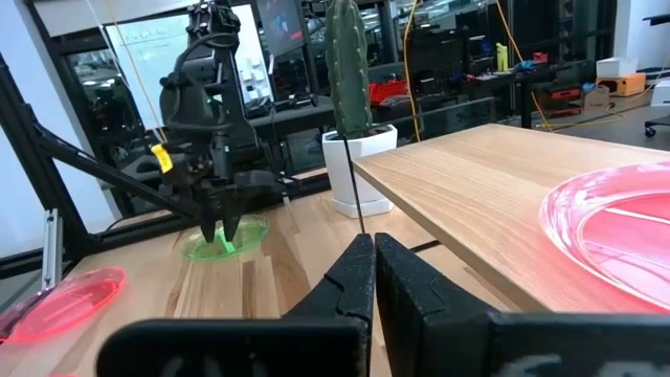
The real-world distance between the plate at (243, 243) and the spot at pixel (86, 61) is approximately 11 feet.
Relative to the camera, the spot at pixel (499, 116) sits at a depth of 13 feet.
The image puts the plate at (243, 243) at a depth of 2 feet.
